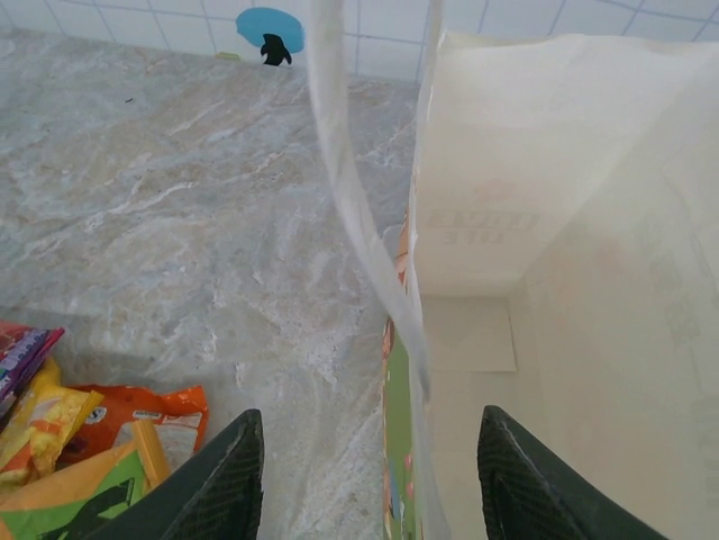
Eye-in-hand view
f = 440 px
> Suppose the photo fades out column by column, beginning on the right. Is the bag at (557, 267) gone before the middle of the picture?
A: yes B: no
A
> If you read the photo like a line of Hebrew text, does the yellow puffed-snack packet at (51, 411) come after or before the middle?
A: after B: before
A
